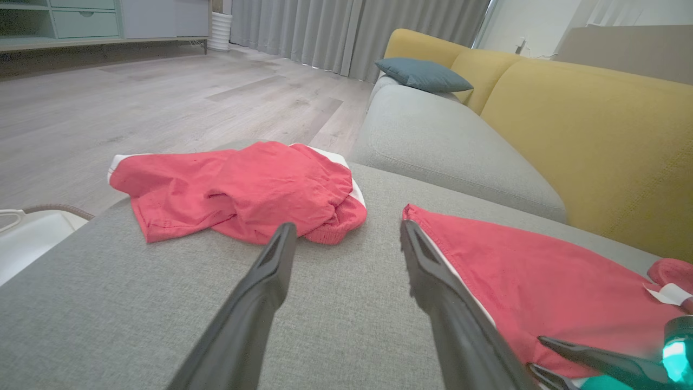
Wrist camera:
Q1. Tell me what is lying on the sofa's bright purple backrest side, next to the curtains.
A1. The backrest is yellow, not purple; a blue-grey cushion is there.

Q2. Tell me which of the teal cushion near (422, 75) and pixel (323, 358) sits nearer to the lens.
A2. pixel (323, 358)

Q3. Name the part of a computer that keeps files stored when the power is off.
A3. The storage drive, such as an SSD.

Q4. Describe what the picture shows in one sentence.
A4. A gripper's dark fingers reach over a grey sofa seat with red cloth items on it, in a room with a wood-look floor and grey curtains.

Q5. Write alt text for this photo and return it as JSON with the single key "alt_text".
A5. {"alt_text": "Two red pieces of fabric with white trim on a grey sofa seat, seen between dark gripper fingers in a living room."}

